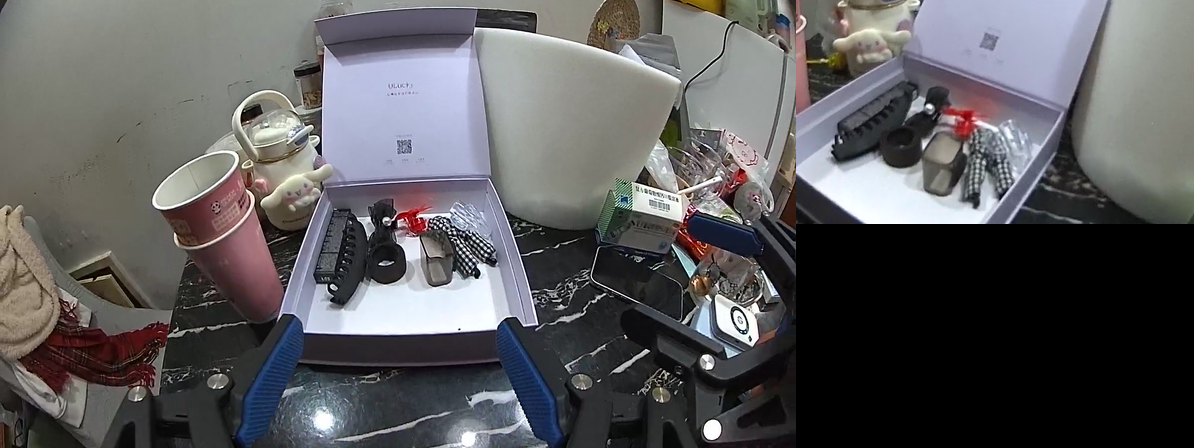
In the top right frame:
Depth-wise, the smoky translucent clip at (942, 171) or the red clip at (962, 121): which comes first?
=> The smoky translucent clip.
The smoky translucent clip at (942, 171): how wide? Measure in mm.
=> 40 mm.
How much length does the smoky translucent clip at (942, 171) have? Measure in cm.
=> 6.2 cm.
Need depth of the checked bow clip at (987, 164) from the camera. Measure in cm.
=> 36.3 cm.
